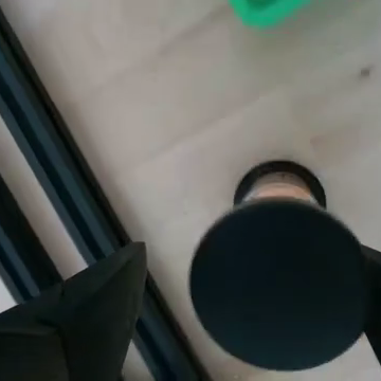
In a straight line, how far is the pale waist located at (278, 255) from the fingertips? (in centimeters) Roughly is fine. 3 centimeters
